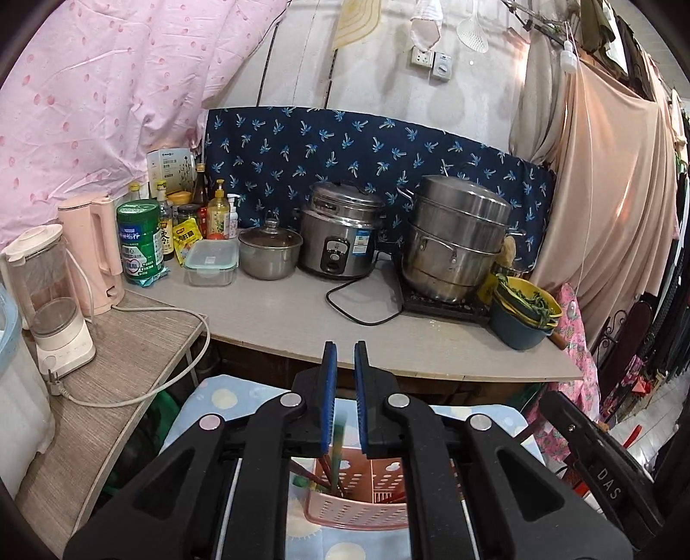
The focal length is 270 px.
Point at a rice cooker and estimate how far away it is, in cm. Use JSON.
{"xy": [341, 218], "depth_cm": 70.2}
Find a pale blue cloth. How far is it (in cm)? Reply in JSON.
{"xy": [231, 397], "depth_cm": 40.5}
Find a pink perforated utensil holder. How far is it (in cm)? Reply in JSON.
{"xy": [367, 481], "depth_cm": 24.5}
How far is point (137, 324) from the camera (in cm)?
40.5
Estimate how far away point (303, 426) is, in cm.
7.0
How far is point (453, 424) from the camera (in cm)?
6.8
